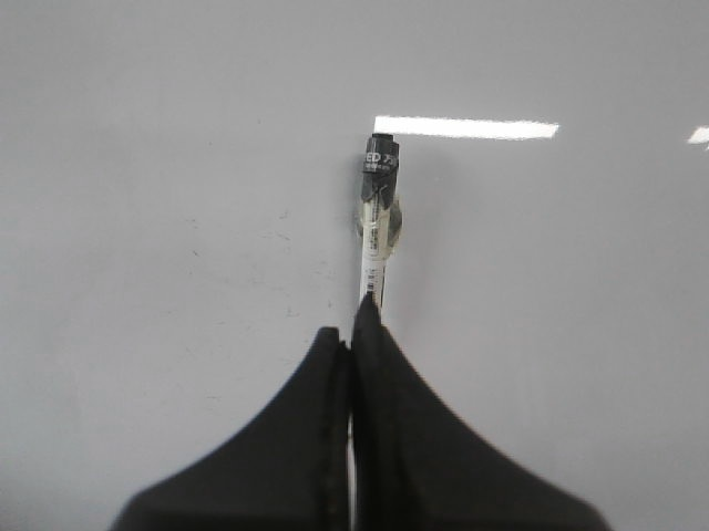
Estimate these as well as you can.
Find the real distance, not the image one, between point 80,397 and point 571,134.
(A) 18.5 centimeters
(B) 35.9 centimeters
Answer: (B) 35.9 centimeters
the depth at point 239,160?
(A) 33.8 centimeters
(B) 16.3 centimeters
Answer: (A) 33.8 centimeters
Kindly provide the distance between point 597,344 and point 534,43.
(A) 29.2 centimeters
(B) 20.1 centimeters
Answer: (B) 20.1 centimeters
